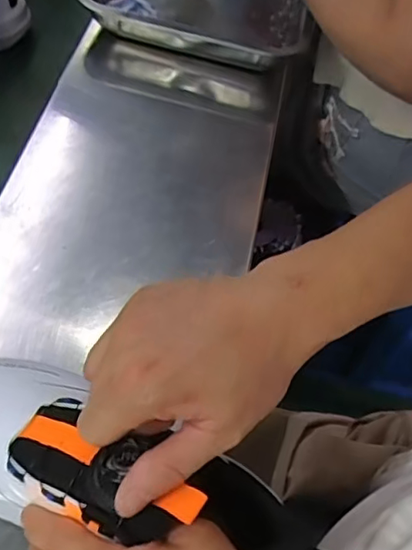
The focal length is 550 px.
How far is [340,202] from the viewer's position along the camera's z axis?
784mm

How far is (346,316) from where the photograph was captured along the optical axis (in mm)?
284

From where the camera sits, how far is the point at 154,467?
0.257m

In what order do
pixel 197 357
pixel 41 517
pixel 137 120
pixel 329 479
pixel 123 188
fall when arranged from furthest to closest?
pixel 137 120, pixel 123 188, pixel 329 479, pixel 41 517, pixel 197 357

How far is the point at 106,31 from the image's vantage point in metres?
0.647

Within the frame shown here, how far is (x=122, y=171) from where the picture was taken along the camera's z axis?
52.5 centimetres

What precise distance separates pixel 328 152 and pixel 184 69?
0.217 metres

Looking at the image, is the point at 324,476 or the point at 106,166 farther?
the point at 106,166

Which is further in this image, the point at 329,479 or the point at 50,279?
the point at 50,279

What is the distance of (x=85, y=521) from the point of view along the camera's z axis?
279mm

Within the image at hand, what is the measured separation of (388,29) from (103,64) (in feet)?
1.083

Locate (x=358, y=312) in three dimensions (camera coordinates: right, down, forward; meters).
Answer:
(0.081, 0.020, 0.288)

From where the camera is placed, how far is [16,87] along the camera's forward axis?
25.70 inches

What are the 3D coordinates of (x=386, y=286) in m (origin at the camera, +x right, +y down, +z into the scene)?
(0.095, 0.006, 0.287)

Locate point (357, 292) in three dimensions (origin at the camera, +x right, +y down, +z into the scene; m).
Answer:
(0.080, 0.009, 0.286)

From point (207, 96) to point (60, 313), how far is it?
336 mm

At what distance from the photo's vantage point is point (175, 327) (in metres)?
0.264

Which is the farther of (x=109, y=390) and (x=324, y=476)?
(x=324, y=476)

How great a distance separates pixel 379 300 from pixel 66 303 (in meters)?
0.262

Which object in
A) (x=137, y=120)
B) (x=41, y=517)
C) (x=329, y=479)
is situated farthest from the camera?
(x=137, y=120)

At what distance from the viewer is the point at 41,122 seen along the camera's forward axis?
55.5cm

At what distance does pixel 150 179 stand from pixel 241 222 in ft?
0.315

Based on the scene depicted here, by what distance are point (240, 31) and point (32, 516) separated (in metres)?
0.627
